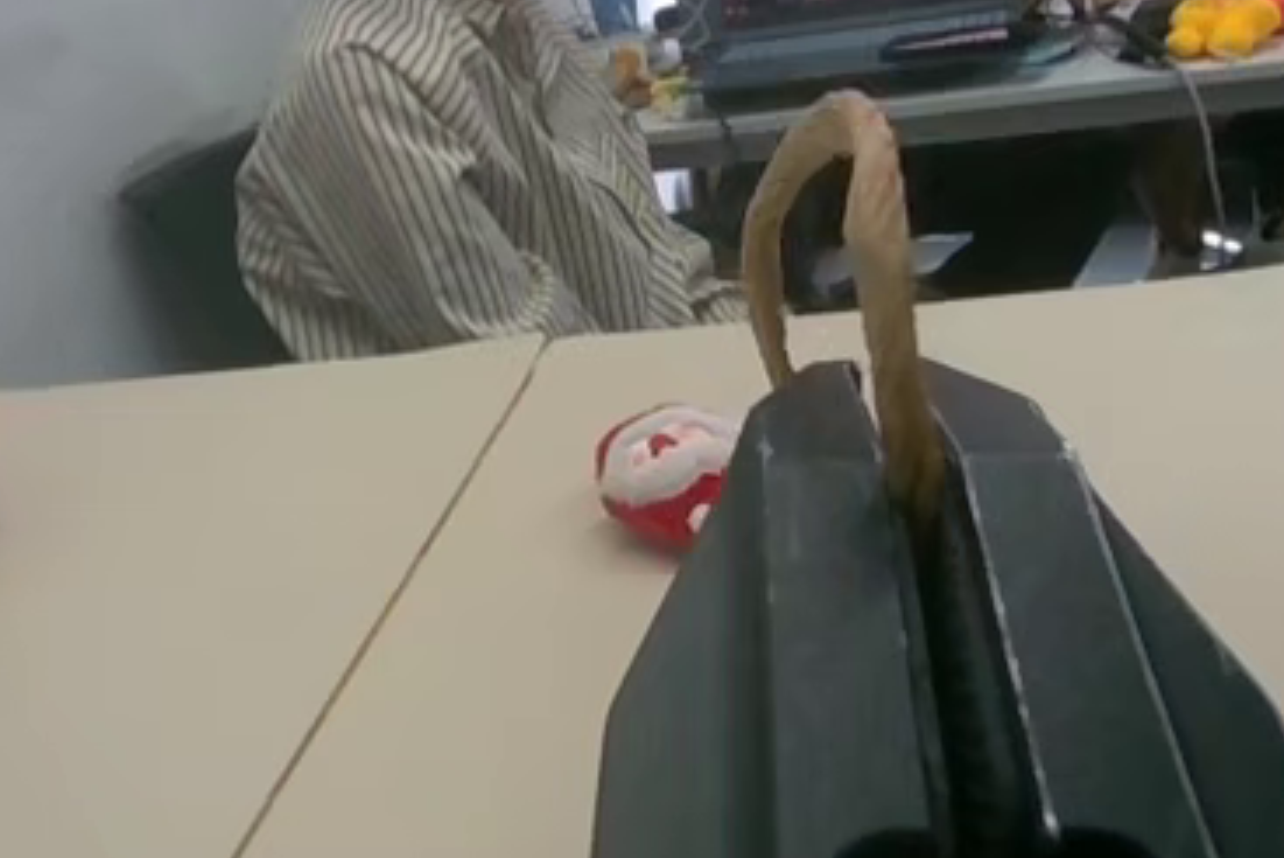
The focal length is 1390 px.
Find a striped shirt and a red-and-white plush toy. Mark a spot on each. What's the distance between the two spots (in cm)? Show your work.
Striped shirt: at (446, 180), depth ≈ 91.6 cm
Red-and-white plush toy: at (662, 467), depth ≈ 55.4 cm
Difference in the image plane ≈ 21.4 cm
Depth difference = 91.6 − 55.4 = 36.2 cm
Distance = √(difference in the image plane² + depth difference²) = √(21.4² + 36.2²) = 42.1 cm
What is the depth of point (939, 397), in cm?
8.2
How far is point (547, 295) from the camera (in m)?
0.95
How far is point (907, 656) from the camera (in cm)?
6.4
